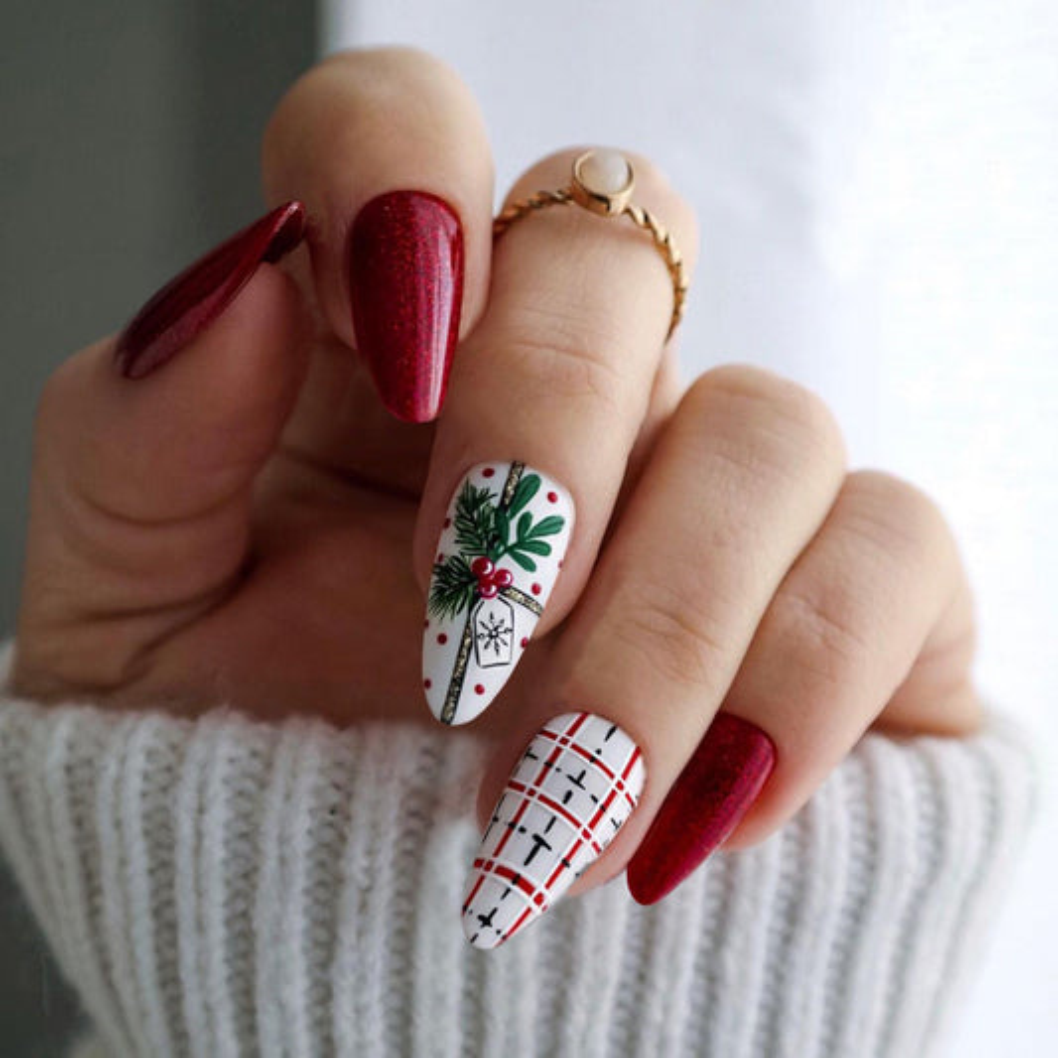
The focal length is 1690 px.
Let me know the depth of the gold ring.
0.154 meters
Let me know the depth of the long almond nail near (491, 584).
0.138 meters
Let me know the depth of the plaid pattern nail near (550, 822).
0.138 meters
Let me know the depth of the dark red glossy nail near (407, 296).
0.143 meters
Let me know the depth of pixel (564, 449).
0.142 meters
Let me know the depth of pixel (217, 838).
0.162 meters
